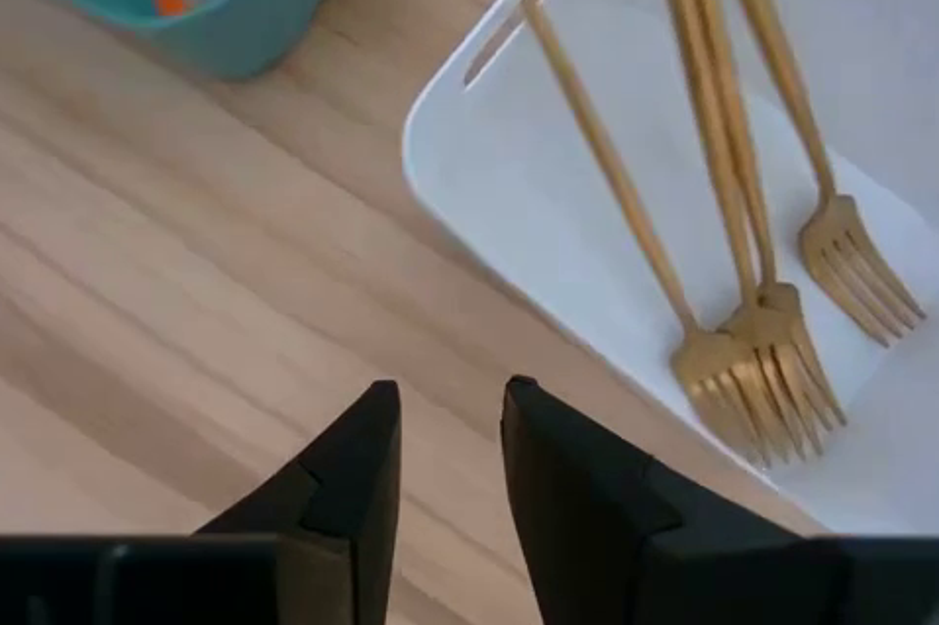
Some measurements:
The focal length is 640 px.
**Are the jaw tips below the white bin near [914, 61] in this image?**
Yes.

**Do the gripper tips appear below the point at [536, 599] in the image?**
No.

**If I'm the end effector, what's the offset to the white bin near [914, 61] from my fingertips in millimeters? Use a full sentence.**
In gripper coordinates, the offset from the fingertips to the white bin near [914, 61] is 145 mm to the right, 54 mm up and 107 mm forward.

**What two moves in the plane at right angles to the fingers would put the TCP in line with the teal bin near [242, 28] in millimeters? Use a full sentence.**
Along its own axes, the gripper should go toward the teal bin near [242, 28] by 63 mm to the left and 64 mm up.

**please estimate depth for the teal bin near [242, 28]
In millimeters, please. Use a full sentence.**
The z-distance from the camera to the teal bin near [242, 28] is 213 mm.

